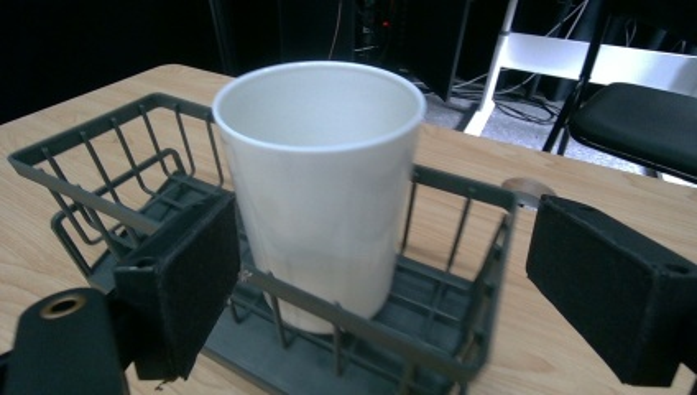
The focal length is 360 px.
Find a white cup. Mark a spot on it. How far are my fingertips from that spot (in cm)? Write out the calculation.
Where the fingertips would meet: at (376, 218), depth ≈ 11.2 cm
White cup: at (319, 185), depth ≈ 11.0 cm
Forward = object depth - fingertip depth = 11.0 - 11.2 = -0.2 cm
Right of the fingertips ≈ -1.7 cm
Down from the fingertips ≈ -1.0 cm
Distance = √(forward² + right² + down²) = √((-0.2)² + (-1.7)² + (-1.0)²) = 2.0 cm
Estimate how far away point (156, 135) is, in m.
0.394
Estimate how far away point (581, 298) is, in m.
0.075
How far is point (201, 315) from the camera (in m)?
0.073
